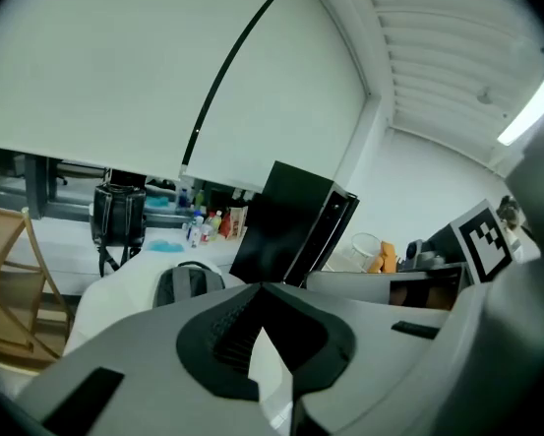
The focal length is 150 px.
Input: Estimate the camera's range to the point at 382,153.
Output: 223.5 centimetres or so.
Input: If I'm looking through this camera, how far away is the point at 158,296?
Output: Somewhere near 42.8 centimetres.
Input: Going by depth from the camera, is the point at 137,219 the nearer one relative to the point at 397,199?
Output: Yes
Input: distance from the point at 289,239 to the point at 303,164?
Output: roughly 88.2 centimetres
Input: The point at 158,296 to the point at 382,153, how far?
Output: It's about 335.9 centimetres.
Input: How far from the point at 137,219 is the point at 137,252?
Output: Close to 15.9 centimetres.
Input: How far off is the point at 303,164 from whoever took this picture?
Output: About 130.9 centimetres.
Input: Camera-to-point at 289,239 range?
Output: The point at 289,239 sits about 68.8 centimetres away.
